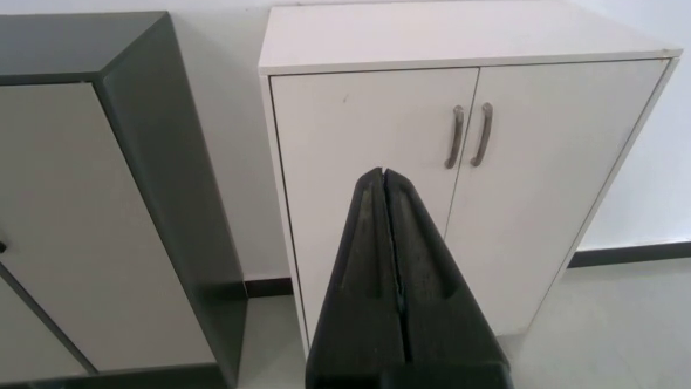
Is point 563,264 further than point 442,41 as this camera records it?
Yes

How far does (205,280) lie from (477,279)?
1.690 ft

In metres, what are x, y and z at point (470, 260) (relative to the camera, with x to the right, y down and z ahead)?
(0.222, 0.118, 0.676)

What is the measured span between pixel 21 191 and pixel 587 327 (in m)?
1.211

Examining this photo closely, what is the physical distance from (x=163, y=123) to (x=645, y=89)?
2.194 ft

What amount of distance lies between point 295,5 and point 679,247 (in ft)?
4.196

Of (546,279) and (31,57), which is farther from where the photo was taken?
(546,279)

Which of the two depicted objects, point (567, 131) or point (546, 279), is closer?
point (567, 131)

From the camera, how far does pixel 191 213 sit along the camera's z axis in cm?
67.3

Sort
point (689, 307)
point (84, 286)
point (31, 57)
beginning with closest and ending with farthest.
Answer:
point (31, 57) < point (84, 286) < point (689, 307)

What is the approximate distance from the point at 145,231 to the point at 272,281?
0.529m

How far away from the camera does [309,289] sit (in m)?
0.676

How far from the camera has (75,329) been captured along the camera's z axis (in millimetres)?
678

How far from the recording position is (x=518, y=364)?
2.952 ft

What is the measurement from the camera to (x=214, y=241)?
80.5 cm

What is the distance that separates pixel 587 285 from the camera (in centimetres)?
106.6

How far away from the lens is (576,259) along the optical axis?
1090 millimetres

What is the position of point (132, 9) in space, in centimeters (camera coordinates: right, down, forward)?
(-33.6, -29.2, 61.0)

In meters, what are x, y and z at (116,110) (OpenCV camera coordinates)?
(-0.265, -0.097, 0.446)

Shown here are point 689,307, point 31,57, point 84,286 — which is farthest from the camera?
point 689,307

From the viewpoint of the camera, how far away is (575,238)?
0.655 meters

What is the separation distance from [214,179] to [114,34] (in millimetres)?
364

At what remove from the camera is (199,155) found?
73.6cm
